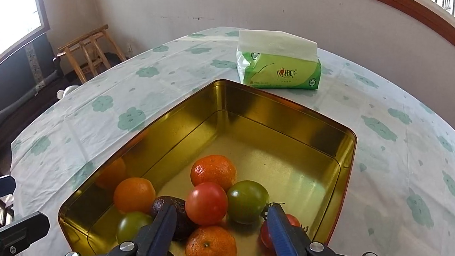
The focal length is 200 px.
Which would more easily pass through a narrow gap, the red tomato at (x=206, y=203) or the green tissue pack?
the red tomato
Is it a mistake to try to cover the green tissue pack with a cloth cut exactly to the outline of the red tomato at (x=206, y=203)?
yes
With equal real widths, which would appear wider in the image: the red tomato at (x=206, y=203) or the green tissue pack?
the red tomato
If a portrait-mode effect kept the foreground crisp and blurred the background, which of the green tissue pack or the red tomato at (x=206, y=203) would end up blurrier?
the green tissue pack
